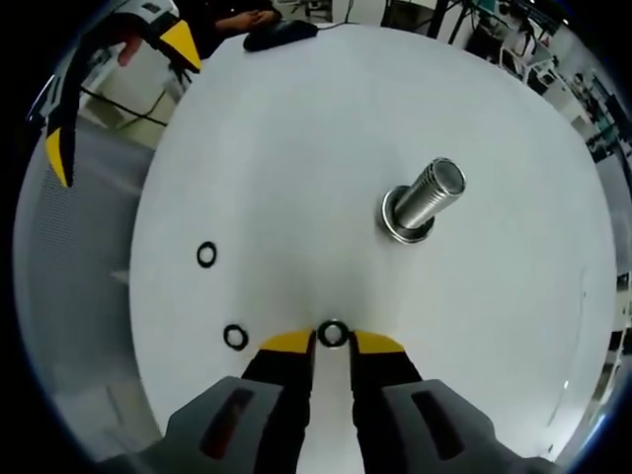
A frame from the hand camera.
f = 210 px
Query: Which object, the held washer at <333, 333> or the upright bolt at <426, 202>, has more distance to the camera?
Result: the held washer
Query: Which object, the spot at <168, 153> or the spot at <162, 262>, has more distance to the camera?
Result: the spot at <168, 153>
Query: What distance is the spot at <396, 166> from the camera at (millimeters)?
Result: 143 mm
